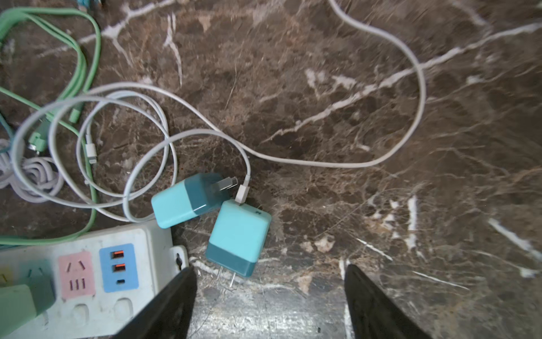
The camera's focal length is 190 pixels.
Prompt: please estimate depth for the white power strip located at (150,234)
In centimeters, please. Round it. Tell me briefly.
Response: The distance between the lens and the white power strip located at (150,234) is 15 centimeters.

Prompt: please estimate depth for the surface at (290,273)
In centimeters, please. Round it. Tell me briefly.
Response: The distance between the lens and the surface at (290,273) is 16 centimeters.

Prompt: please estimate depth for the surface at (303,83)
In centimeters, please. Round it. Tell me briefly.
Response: The distance between the lens and the surface at (303,83) is 17 centimeters.

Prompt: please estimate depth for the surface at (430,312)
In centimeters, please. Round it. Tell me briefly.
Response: The distance between the lens and the surface at (430,312) is 15 centimeters.

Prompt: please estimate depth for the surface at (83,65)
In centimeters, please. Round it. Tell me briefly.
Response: The distance between the lens and the surface at (83,65) is 20 centimeters.

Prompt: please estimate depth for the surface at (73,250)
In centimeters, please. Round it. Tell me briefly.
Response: The distance between the lens and the surface at (73,250) is 16 centimeters.

